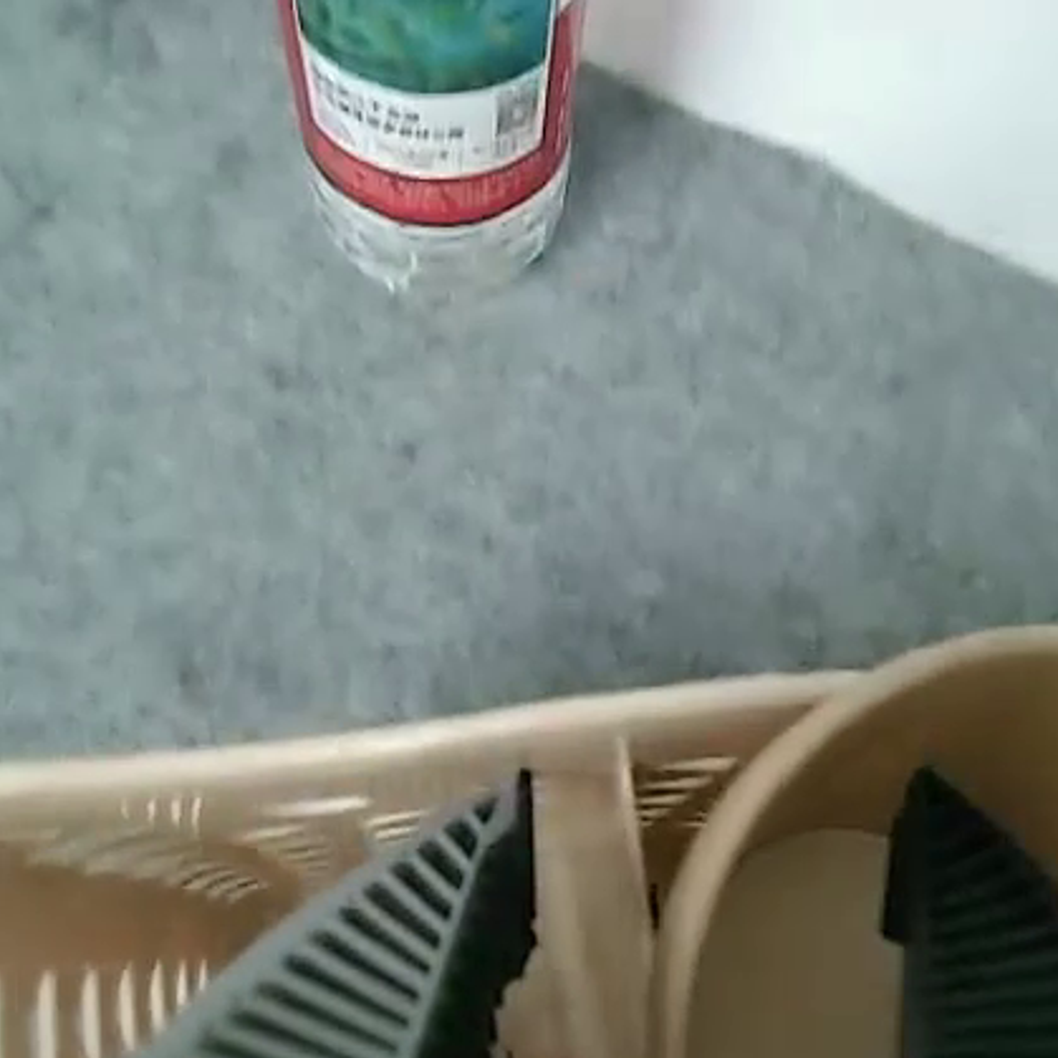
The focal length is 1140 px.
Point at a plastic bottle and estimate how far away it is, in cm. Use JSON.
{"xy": [435, 114], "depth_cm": 21.6}
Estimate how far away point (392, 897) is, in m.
0.103
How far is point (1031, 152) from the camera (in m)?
0.264
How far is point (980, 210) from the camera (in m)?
0.285
